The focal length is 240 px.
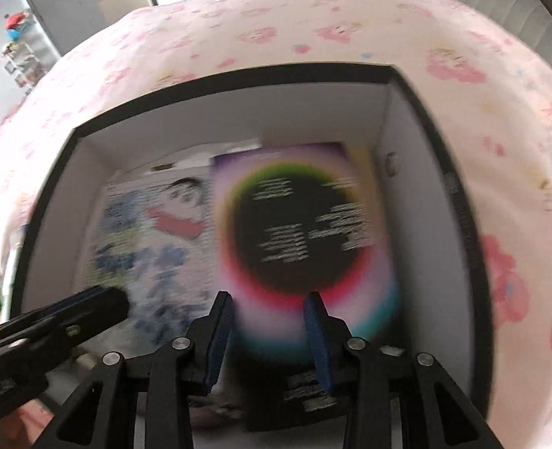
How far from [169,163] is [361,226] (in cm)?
18.4

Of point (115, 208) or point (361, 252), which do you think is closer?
point (361, 252)

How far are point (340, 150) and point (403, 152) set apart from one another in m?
0.05

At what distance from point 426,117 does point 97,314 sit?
0.665ft

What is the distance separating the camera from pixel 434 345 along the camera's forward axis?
0.324 ft

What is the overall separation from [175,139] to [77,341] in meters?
0.19

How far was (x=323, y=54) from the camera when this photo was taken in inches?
11.20

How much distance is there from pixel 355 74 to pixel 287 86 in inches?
2.07

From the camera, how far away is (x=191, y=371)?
6.2 cm

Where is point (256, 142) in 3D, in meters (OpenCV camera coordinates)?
(-0.018, -0.074, 0.207)

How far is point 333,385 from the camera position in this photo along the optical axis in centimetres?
6.2

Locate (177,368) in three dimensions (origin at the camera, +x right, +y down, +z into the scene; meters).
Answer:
(-0.030, 0.044, 0.060)

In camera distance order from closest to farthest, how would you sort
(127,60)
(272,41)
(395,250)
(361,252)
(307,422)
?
(307,422) → (361,252) → (395,250) → (272,41) → (127,60)

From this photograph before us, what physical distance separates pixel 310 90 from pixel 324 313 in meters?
0.15

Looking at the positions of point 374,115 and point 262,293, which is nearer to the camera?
point 262,293

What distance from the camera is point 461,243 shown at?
3.42 inches

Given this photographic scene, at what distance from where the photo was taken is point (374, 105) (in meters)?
0.17

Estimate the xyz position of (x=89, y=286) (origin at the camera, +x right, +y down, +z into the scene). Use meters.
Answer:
(-0.177, 0.056, 0.170)

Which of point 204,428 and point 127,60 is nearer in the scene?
point 204,428

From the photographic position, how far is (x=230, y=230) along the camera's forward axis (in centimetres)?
15.5

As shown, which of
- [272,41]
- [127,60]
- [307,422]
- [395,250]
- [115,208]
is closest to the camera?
[307,422]

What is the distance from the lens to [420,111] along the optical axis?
115 millimetres

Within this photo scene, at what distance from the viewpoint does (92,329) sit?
0.256 feet
